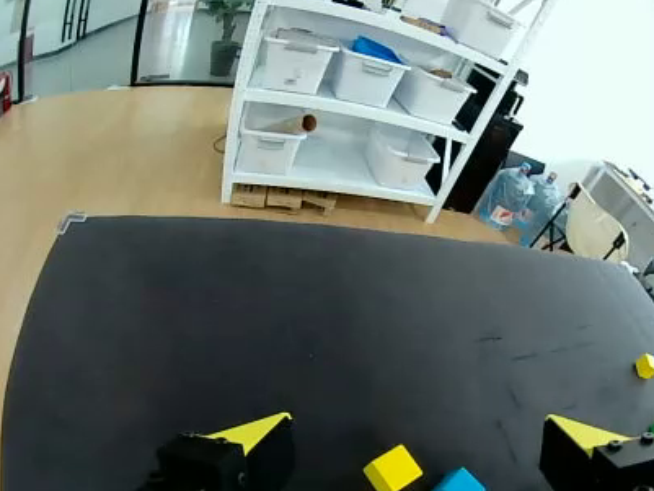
Input: What's the difference between how far the spot at pixel <454, 225> is and how far the spot at pixel <501, 309> is from the camera (metres)?
Output: 1.50
Input: In this image, is the spot at pixel <361, 121> over 4.1 meters away from the camera? Write 1 for yes and 0 for no.
Output: 0
Input: Where along the depth axis is the spot at pixel <317, 490>, counting from the camera (metres)?
Output: 0.21
Input: Tell me the distance from the viewpoint to the spot at pixel <317, 51>. I need it in metres.
Output: 1.20
Input: What's the depth to the spot at pixel <472, 84> (metres)?
Output: 1.68
Input: how far is the spot at pixel <429, 175> from the spot at pixel <361, 121> in real life
I need it in metres.
Output: 0.51
Input: What distance separates the spot at pixel <429, 175> from the camera (metres)?
Output: 1.93
Input: Distance between the spot at pixel <317, 490> and the spot at pixel <472, 84> please
I need it in metres.
Output: 2.00
